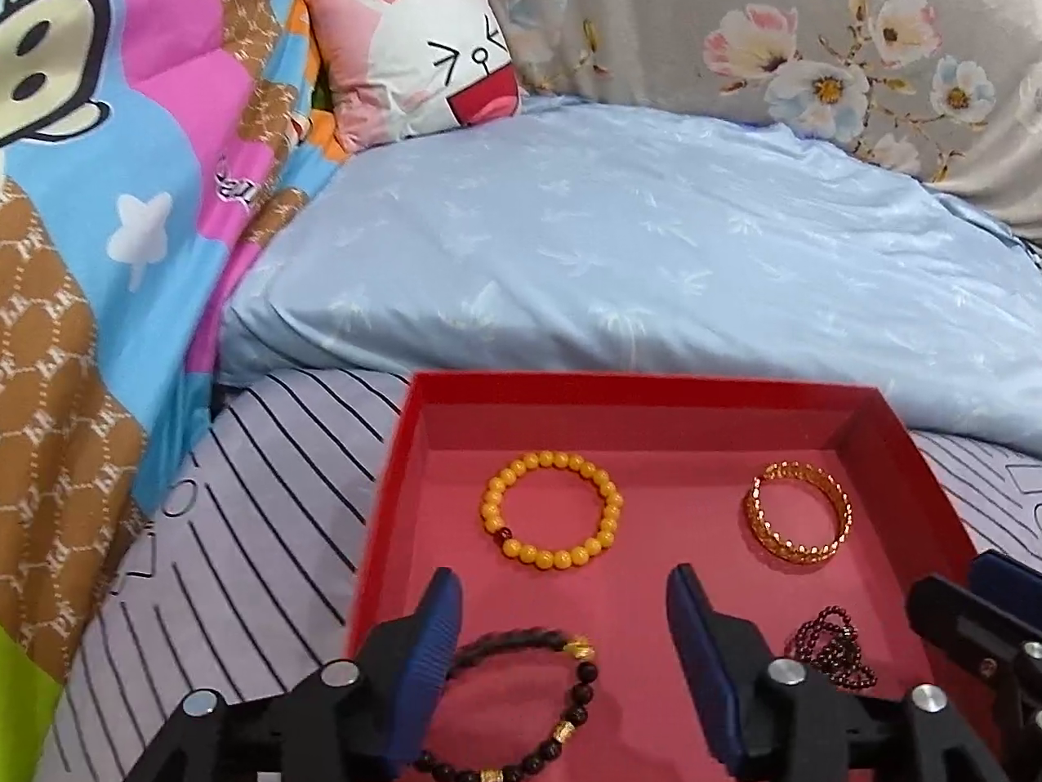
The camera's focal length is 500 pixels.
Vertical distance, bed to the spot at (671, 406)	3.1 centimeters
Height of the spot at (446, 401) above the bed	3.4 centimeters
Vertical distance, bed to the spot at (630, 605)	0.0 centimeters
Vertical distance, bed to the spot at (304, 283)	4.0 centimeters
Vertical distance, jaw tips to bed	6.5 centimeters
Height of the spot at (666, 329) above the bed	3.3 centimeters
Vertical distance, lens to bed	18.2 centimeters
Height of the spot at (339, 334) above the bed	1.9 centimeters
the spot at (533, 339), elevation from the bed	2.4 centimeters
